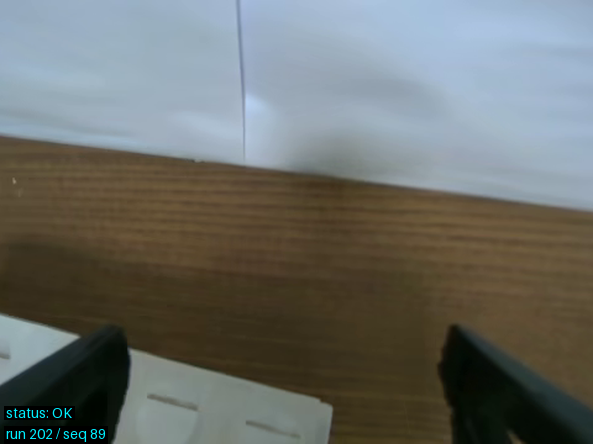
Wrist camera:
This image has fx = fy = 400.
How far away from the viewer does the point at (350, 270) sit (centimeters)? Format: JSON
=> {"answer_cm": 24.8}
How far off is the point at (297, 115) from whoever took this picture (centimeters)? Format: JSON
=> {"answer_cm": 24.5}
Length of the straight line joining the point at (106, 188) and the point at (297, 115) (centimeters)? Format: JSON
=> {"answer_cm": 13.6}
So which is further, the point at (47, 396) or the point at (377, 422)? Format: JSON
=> {"answer": "point at (377, 422)"}
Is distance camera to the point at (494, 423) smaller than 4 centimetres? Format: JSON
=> {"answer": false}
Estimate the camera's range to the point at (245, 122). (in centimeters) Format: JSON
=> {"answer_cm": 25.5}
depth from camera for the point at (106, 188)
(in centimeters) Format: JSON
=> {"answer_cm": 26.7}
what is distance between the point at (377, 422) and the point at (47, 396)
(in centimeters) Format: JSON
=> {"answer_cm": 17.5}
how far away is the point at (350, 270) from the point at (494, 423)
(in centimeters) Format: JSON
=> {"answer_cm": 17.7}
